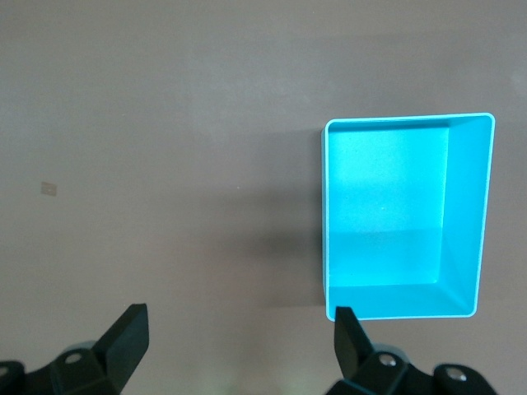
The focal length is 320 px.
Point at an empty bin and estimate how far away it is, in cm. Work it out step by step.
Pixel: (466, 213)
Edges: (322, 217), (485, 216)
Apparent size = √((485 − 322)² + (217 − 216)²) = 163 px
Real size ≈ 24.8 cm
Depth = focal length × real size ÷ apparent size = 320 × 24.8 ÷ 163 = 48.7 cm
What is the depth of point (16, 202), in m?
0.592
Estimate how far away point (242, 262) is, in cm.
60.4
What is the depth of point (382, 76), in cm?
53.4
